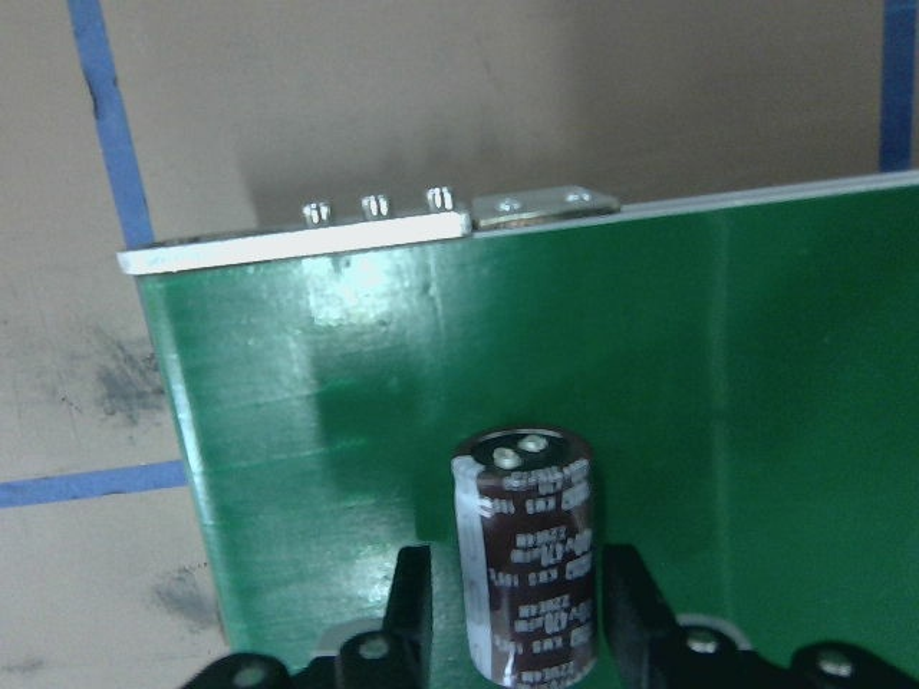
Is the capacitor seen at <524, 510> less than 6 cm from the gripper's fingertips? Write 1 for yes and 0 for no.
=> 1
